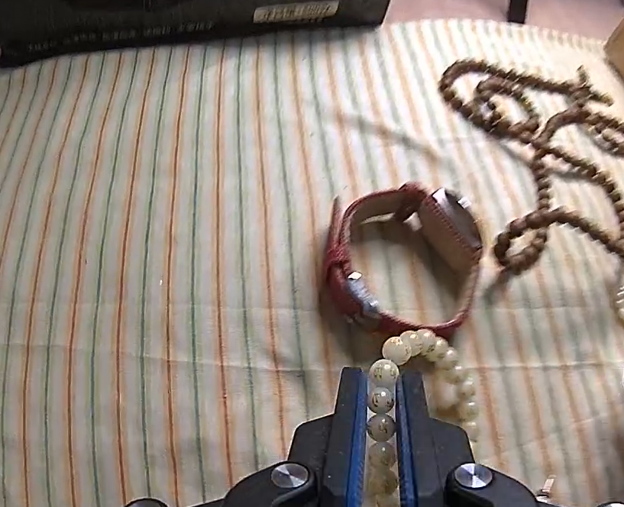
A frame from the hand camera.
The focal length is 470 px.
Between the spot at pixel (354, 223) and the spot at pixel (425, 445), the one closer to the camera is the spot at pixel (425, 445).
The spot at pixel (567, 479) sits 5.6 in from the camera.
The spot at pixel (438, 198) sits 6.7 in from the camera.
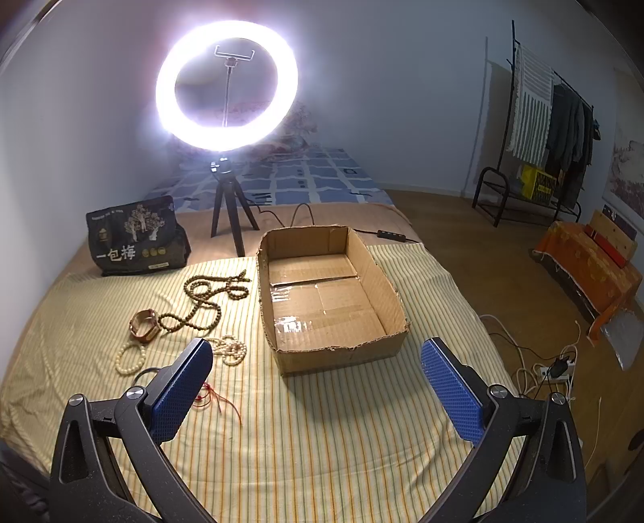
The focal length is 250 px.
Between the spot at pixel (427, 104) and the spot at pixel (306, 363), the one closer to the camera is the spot at pixel (306, 363).
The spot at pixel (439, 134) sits 61.2 in from the camera.
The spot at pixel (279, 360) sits 10.0 in from the camera.
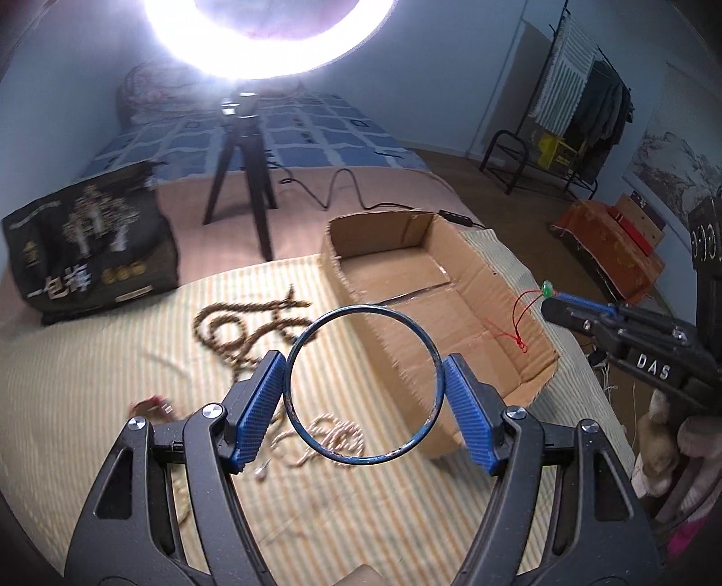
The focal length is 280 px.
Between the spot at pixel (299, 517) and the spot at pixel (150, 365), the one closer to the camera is the spot at pixel (299, 517).
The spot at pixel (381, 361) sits 8.9 in from the camera.
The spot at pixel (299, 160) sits 22.1 in from the camera.
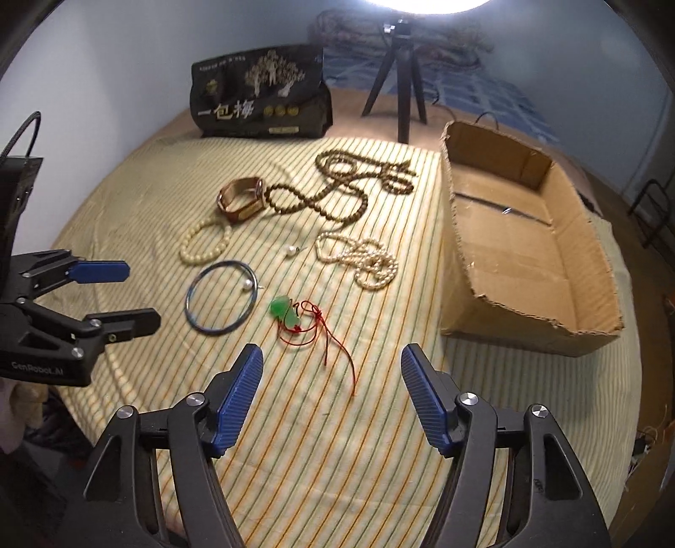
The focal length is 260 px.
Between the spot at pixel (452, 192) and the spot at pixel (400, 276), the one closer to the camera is the spot at pixel (452, 192).
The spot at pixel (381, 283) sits 8.1 in from the camera.
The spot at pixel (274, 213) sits 10.1 in from the camera.
